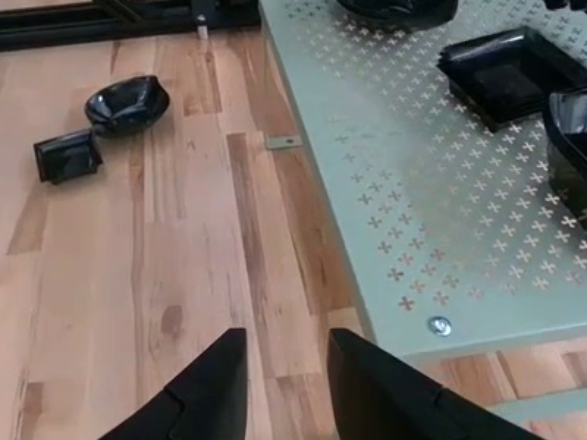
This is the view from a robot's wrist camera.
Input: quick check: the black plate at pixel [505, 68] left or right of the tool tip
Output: I'm going with right.
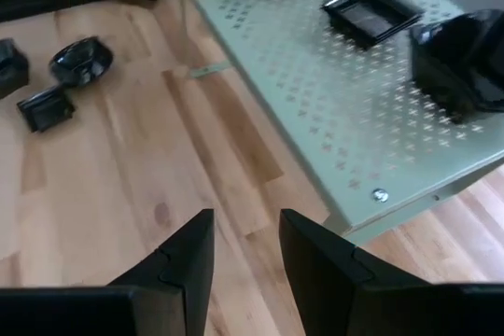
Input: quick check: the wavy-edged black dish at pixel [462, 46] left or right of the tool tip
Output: I'm going with right.
